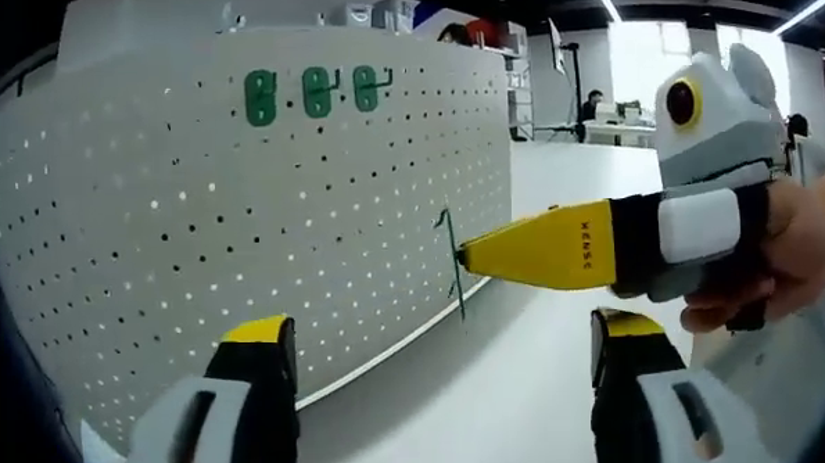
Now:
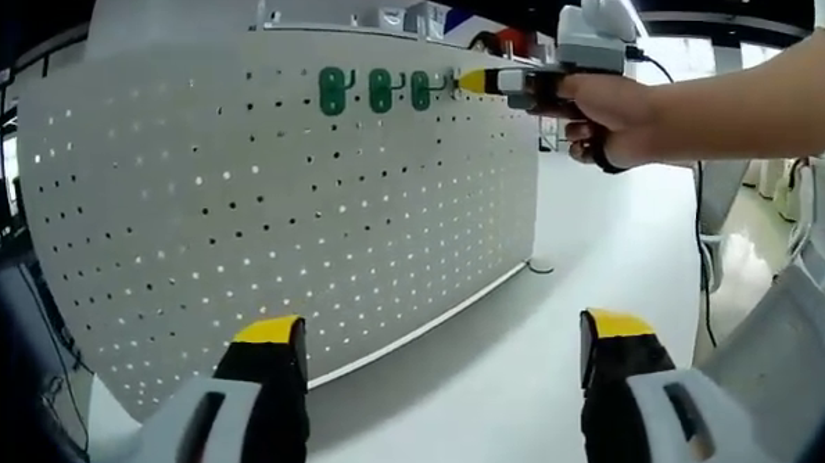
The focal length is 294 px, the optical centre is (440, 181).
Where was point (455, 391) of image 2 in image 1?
[447, 402]
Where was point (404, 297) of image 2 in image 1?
[385, 308]
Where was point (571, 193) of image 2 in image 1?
[551, 182]
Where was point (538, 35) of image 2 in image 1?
[510, 24]
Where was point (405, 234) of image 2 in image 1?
[381, 243]
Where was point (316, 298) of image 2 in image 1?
hidden
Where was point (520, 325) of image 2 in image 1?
[509, 326]
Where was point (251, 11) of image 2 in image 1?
[217, 16]
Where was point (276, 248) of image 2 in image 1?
[243, 271]
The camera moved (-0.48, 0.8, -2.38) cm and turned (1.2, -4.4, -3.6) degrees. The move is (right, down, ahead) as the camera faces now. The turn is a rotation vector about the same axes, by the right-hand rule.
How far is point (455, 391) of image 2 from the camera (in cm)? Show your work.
Same point in image 1: (447, 402)
Lens distortion: too large to triangulate
Estimated depth ~ 26.9 cm
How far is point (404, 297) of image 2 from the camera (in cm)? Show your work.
Same point in image 1: (385, 308)
Lens distortion: too large to triangulate
Estimated depth ~ 34.2 cm
